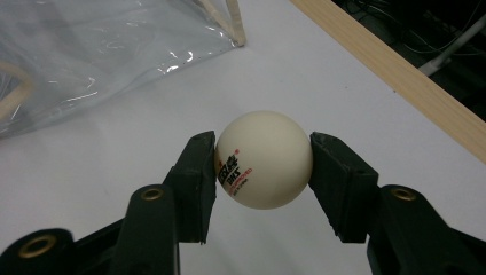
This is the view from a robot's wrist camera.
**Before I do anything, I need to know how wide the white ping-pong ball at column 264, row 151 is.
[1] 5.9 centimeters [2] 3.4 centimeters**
[2] 3.4 centimeters

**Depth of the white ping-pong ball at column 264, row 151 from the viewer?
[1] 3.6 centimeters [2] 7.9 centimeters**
[2] 7.9 centimeters

